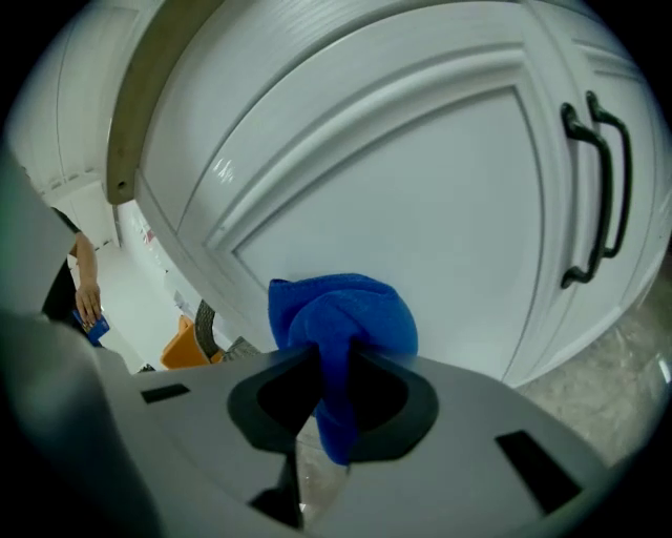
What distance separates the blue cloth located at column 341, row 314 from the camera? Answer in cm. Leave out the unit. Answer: 9.6
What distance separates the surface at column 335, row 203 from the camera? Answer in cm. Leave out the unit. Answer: 7.0
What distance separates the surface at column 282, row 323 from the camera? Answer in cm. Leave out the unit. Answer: 11.0
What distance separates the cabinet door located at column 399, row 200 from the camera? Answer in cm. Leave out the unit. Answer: 6.4
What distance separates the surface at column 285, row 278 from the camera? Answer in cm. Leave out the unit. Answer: 10.3
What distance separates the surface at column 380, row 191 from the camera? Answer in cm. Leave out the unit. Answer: 6.4
